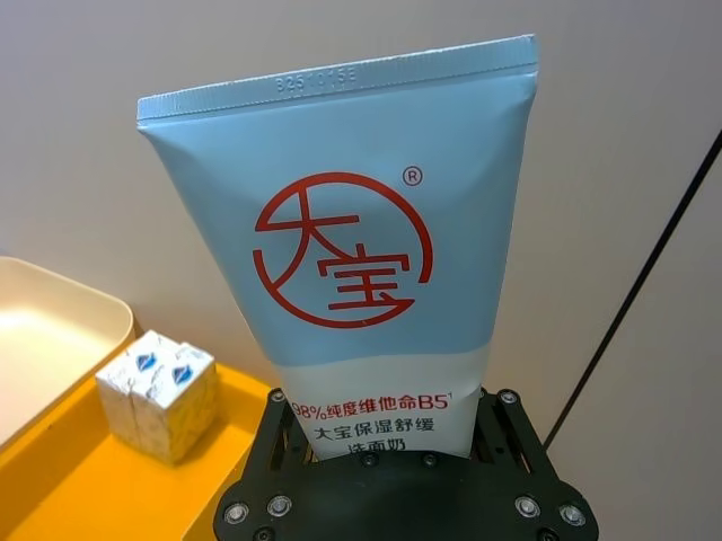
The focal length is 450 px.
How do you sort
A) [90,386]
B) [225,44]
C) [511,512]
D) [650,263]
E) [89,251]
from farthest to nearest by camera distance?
1. [89,251]
2. [90,386]
3. [225,44]
4. [650,263]
5. [511,512]

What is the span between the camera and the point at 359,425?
120 millimetres

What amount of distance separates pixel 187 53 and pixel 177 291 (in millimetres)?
220

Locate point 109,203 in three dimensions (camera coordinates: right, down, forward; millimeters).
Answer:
(-221, -59, 384)

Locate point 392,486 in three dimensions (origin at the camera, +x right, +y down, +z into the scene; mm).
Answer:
(8, 56, 115)

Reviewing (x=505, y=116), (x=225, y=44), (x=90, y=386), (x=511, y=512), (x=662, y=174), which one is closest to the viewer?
(x=505, y=116)

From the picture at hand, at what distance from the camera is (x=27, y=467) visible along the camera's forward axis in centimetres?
34.5

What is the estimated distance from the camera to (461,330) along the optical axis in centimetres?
10.1

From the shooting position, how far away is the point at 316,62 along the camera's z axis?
245 millimetres

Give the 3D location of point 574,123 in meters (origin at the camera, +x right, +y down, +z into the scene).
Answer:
(0.100, -0.070, 0.208)

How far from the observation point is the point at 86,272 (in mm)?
462

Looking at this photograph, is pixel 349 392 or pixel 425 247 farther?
pixel 349 392

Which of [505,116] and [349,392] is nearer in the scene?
[505,116]

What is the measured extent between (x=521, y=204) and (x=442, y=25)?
99mm

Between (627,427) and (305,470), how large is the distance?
0.261 m

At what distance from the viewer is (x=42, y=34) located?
313 mm

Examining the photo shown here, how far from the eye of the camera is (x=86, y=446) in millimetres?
396

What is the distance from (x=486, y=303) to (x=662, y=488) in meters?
0.313

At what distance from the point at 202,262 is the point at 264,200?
0.317 meters

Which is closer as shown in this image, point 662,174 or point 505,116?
point 505,116

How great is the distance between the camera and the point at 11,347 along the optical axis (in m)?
0.495

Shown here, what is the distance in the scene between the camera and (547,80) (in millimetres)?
203

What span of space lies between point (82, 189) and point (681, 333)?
1.508 feet
